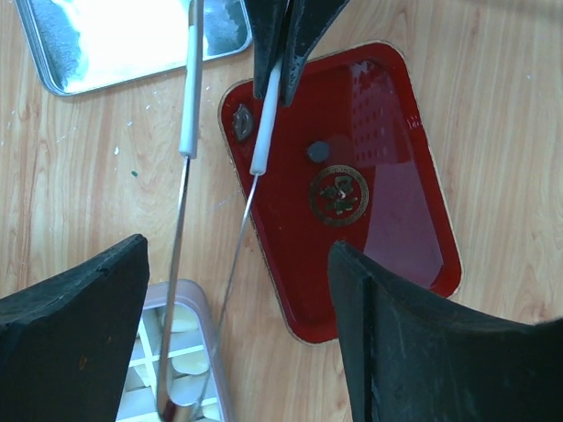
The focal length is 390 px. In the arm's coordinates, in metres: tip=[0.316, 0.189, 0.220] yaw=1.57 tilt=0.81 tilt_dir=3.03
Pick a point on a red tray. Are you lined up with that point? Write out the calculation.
Red tray: pixel (363, 198)
Going straight down, the gripper lands at: (222, 203)
Error right in the picture: about 0.127 m
Error up in the picture: about 0.003 m
Picture right, in the arm's axes = (cos(yaw), sin(yaw)) = (cos(1.57), sin(1.57)) = (0.001, 1.000)
Picture up, in the arm's axes = (-sin(yaw), cos(yaw)) = (-1.000, 0.001)
Move = error right * picture right + error up * picture up = 0.127 * (0.001, 1.000) + 0.003 * (-1.000, 0.001) = (-0.003, 0.127) m
Goal = tip + move = (0.316, 0.189) + (-0.003, 0.127) = (0.313, 0.316) m
Length of the move = sqrt((-0.003)^2 + 0.127^2) = 0.127 m
Lined up (within 0.02 m)? 0.127 >= 0.02, so no
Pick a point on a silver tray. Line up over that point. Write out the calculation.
Silver tray: pixel (106, 28)
Going straight down, the gripper lands at: (222, 203)
Error right in the picture: about -0.097 m
Error up in the picture: about 0.149 m
Picture right, in the arm's axes = (cos(yaw), sin(yaw)) = (cos(1.57), sin(1.57)) = (0.001, 1.000)
Picture up, in the arm's axes = (-sin(yaw), cos(yaw)) = (-1.000, 0.001)
Move = error right * picture right + error up * picture up = -0.097 * (0.001, 1.000) + 0.149 * (-1.000, 0.001) = (-0.149, -0.097) m
Goal = tip + move = (0.316, 0.189) + (-0.149, -0.097) = (0.167, 0.092) m
Length of the move = sqrt((-0.149)^2 + (-0.097)^2) = 0.178 m
Lined up already (within 0.02 m)? 0.178 >= 0.02, so no
